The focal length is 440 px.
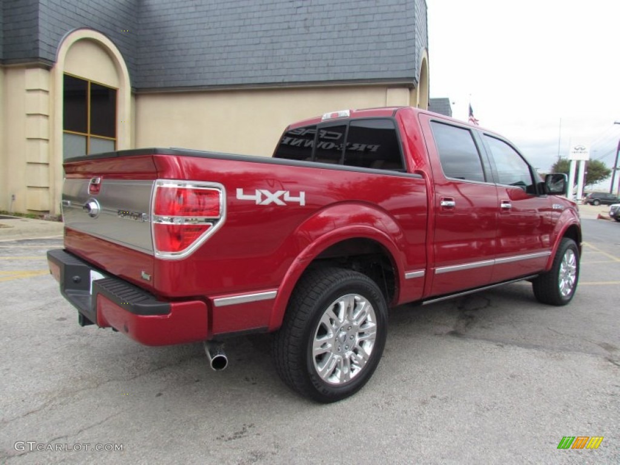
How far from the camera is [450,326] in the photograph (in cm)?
452

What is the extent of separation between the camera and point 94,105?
41.4 ft

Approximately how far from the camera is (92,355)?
11.5ft

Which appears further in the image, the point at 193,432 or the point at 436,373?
the point at 436,373

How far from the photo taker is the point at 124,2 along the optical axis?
13.1 meters

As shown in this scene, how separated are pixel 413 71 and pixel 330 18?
113 inches

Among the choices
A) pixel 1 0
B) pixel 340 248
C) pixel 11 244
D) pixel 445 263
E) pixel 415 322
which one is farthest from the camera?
pixel 1 0

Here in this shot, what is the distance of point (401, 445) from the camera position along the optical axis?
247 centimetres

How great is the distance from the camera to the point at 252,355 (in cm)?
362

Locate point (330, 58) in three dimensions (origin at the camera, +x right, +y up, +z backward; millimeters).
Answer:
(536, 4599, -11688)

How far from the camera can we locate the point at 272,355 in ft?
9.04

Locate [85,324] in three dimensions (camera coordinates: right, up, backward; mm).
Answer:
(-1540, -634, -3037)

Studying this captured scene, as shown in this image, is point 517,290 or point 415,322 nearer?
point 415,322

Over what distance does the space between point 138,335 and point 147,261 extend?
374mm

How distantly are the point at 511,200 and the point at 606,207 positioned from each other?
177 ft

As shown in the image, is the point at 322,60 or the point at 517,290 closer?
the point at 517,290

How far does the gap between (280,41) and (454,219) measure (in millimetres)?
10210

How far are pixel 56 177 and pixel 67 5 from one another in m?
4.36

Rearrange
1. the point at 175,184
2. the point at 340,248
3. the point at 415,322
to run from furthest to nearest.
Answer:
the point at 415,322, the point at 340,248, the point at 175,184

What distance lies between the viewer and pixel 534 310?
203 inches

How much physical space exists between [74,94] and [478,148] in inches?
455

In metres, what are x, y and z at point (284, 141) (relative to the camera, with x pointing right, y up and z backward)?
(-0.27, 0.96, -4.71)

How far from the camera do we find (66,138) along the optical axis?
11.9 m
